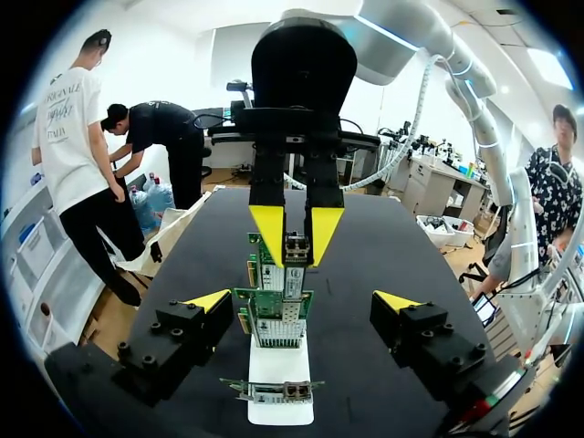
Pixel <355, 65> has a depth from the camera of 3.5 inches.
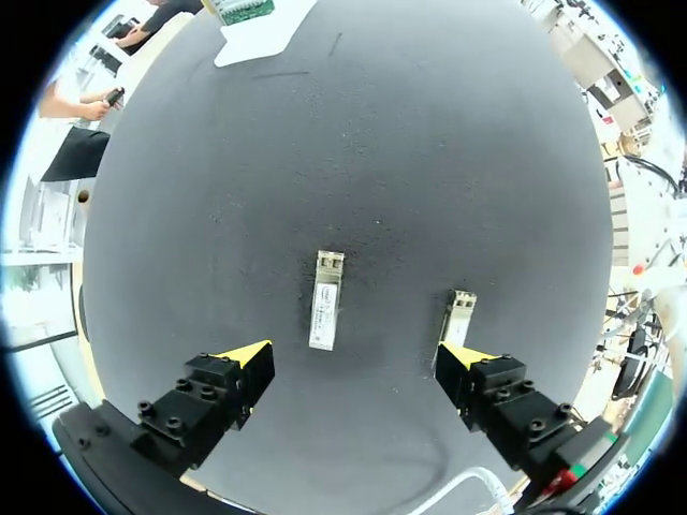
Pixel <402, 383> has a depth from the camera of 5.1 inches.
